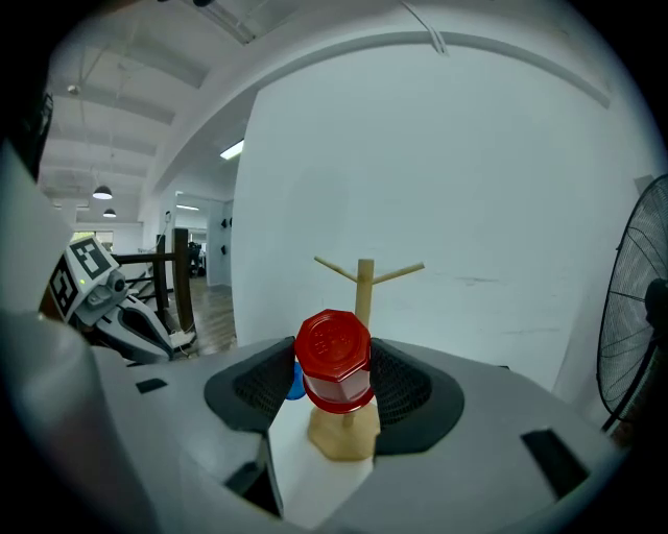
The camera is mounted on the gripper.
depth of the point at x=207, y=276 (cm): 368
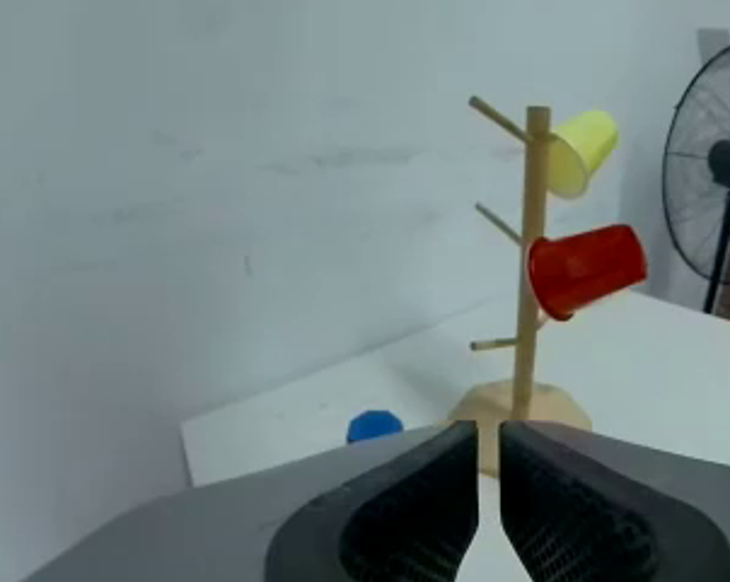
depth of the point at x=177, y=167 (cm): 39
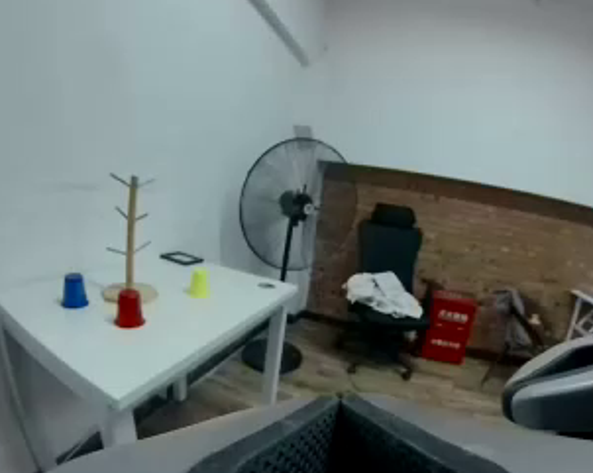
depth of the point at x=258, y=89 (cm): 171
